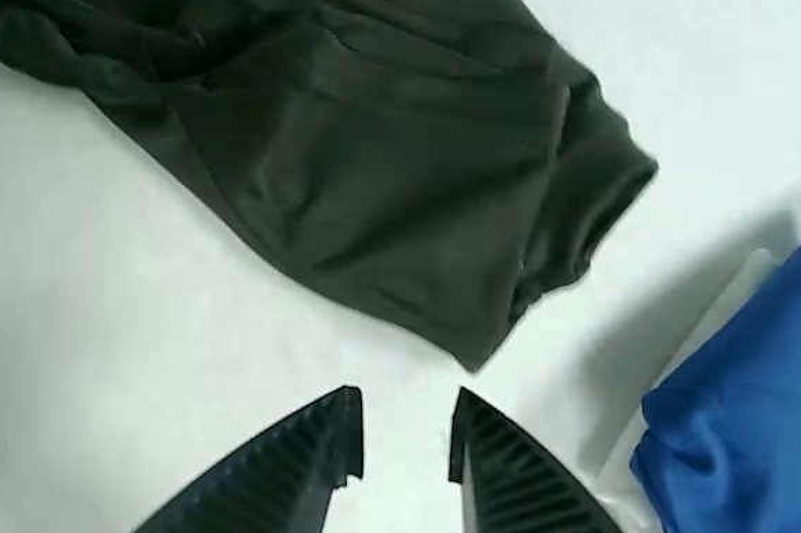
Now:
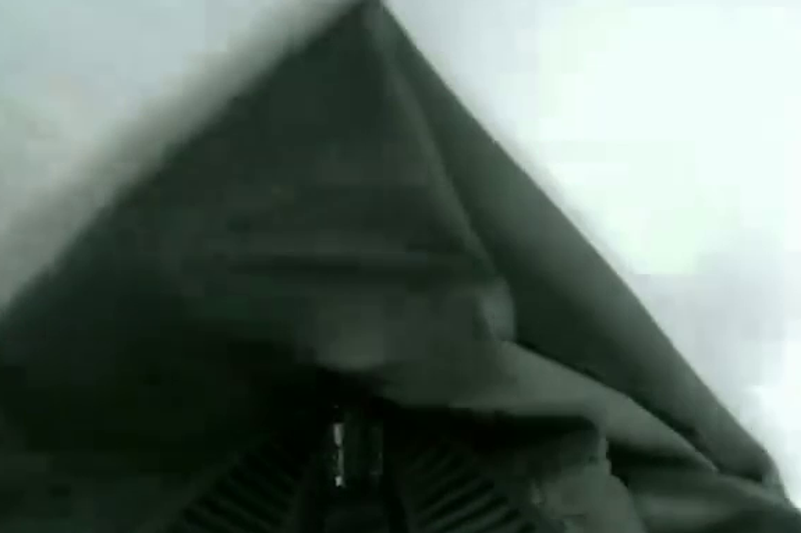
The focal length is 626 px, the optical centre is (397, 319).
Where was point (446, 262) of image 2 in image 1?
out of view
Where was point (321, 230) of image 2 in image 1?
out of view
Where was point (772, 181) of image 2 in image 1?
out of view
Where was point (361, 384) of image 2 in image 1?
[340, 29]
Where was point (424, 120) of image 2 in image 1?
out of view
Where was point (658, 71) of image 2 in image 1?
out of view
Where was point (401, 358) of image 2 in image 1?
[365, 9]
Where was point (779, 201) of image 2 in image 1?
out of view
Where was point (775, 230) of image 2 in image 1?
out of view
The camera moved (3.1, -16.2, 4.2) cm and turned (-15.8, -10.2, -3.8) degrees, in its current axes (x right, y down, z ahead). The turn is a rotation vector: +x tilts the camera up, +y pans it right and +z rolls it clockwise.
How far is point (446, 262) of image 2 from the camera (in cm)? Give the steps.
Match in image 1: out of view, so can't triangulate
Depth ≈ 12.2 cm
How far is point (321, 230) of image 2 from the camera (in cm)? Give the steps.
Match in image 1: out of view, so can't triangulate
Depth ≈ 12.0 cm
